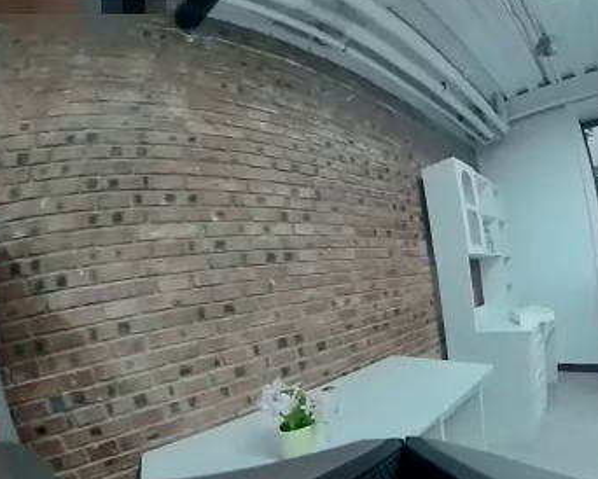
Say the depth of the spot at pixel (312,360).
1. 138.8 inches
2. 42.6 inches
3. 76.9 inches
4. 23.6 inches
2
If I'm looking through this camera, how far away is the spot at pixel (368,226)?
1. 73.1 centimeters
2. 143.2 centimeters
2
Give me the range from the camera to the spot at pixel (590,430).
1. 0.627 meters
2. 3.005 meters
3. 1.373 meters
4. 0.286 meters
1
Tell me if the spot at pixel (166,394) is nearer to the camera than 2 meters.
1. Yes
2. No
1
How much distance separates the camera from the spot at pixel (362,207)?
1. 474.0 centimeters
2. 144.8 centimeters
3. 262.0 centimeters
2
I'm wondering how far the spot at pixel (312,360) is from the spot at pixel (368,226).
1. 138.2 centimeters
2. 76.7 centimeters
2
